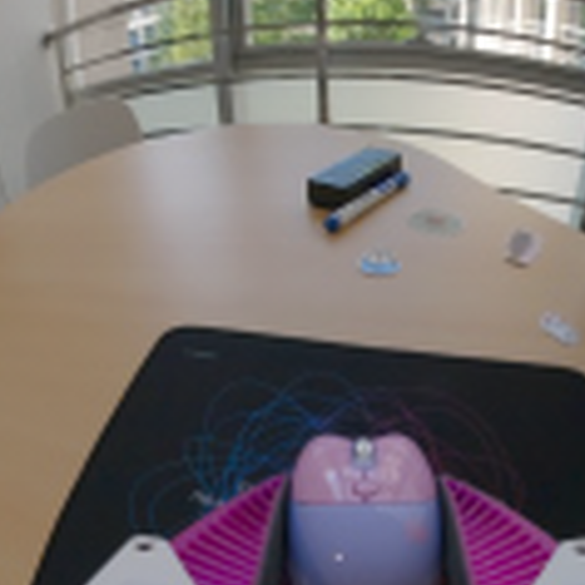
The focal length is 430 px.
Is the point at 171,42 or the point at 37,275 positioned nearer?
the point at 37,275

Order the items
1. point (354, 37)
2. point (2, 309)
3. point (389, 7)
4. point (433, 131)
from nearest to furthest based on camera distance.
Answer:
point (2, 309), point (389, 7), point (354, 37), point (433, 131)

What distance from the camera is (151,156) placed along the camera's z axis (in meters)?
0.68

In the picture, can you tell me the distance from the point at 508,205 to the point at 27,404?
49.6 centimetres

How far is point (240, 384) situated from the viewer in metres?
0.26

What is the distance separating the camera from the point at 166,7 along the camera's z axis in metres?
1.49

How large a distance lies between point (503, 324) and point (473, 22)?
1444 mm

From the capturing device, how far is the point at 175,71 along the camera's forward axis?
1.69 metres

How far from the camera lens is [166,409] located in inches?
9.95

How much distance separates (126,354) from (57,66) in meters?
2.10

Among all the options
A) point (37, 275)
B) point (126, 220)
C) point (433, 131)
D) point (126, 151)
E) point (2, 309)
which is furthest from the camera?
point (433, 131)

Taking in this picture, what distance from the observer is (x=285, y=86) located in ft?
5.21

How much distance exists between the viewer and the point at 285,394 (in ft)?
0.83

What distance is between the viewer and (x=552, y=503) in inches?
6.76

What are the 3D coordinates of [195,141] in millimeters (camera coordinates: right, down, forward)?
(-174, -262, 712)

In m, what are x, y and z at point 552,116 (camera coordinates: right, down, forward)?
(0.942, -0.689, 1.320)

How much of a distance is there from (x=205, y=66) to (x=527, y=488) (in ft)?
6.16

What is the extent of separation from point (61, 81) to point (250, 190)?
1.90 meters

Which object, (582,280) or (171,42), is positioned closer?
(582,280)

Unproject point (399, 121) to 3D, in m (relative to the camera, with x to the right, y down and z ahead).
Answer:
(0.382, -0.655, 1.523)

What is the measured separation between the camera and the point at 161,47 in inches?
64.23

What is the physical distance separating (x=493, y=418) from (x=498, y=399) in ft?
0.05
